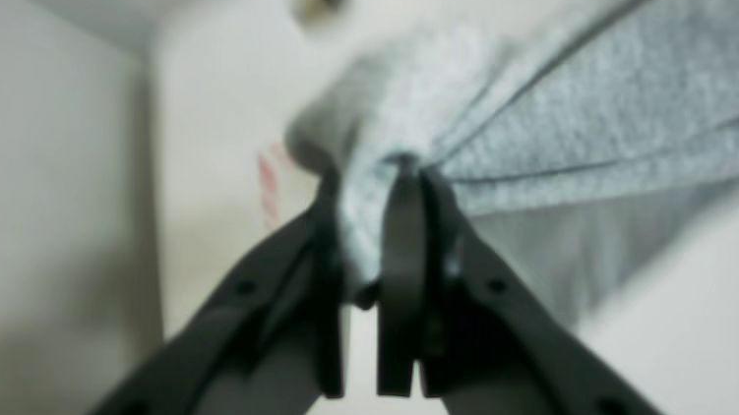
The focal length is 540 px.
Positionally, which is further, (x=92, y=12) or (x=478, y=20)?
(x=92, y=12)

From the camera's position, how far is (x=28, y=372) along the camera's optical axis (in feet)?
1.607

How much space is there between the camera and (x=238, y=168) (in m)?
0.537

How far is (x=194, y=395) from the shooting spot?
0.208 feet

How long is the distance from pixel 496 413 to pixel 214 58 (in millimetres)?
588

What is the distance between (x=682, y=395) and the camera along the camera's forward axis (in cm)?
30.0

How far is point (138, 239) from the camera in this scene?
604 mm

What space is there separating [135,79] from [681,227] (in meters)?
0.613

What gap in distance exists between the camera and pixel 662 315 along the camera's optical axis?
1.035 ft

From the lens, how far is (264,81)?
0.549 m

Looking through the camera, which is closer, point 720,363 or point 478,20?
point 720,363

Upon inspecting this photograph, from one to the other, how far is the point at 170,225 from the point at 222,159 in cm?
9.5

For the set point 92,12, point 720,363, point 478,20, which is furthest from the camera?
point 92,12

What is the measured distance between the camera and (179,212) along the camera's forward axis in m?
0.571

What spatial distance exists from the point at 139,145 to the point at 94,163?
2.40 inches

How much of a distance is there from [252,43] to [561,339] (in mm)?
557

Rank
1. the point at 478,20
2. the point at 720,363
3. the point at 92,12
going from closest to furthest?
1. the point at 720,363
2. the point at 478,20
3. the point at 92,12

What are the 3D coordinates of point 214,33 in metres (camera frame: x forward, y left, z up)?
(0.611, 0.173, 0.193)

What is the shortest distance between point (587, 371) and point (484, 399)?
2.1 centimetres

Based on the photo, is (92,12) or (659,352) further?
(92,12)

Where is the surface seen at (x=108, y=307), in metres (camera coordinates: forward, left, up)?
(0.561, 0.273, -0.106)

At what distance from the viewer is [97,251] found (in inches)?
22.38

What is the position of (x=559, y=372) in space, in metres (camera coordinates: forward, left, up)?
(0.065, -0.024, -0.021)
